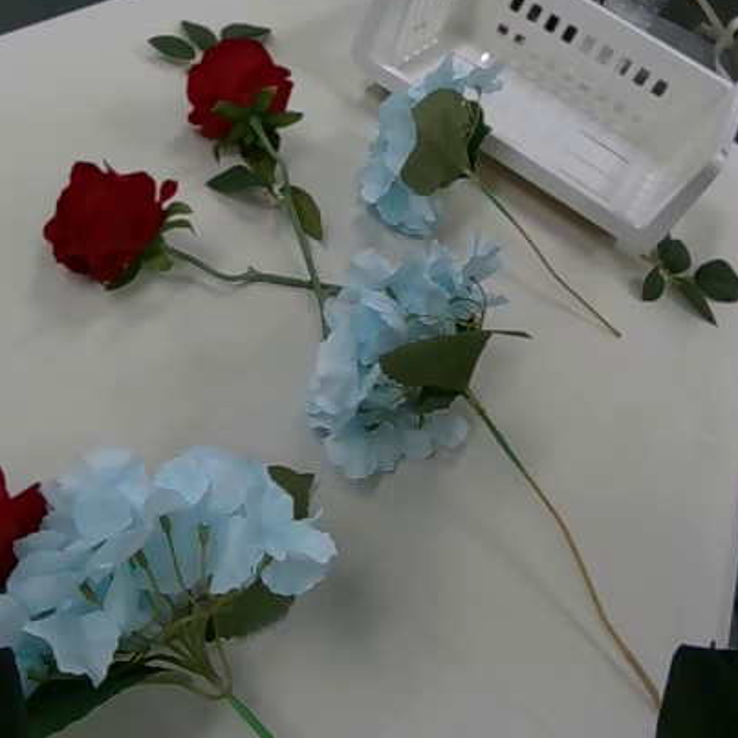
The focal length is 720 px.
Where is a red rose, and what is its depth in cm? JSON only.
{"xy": [238, 70], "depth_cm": 57.4}
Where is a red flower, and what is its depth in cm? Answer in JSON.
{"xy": [101, 226], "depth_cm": 44.3}
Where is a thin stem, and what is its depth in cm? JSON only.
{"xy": [641, 672], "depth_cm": 42.3}
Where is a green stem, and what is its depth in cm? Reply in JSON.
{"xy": [619, 336], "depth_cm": 62.9}
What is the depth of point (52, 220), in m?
0.470
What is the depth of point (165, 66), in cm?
67.2
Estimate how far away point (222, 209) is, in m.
0.571
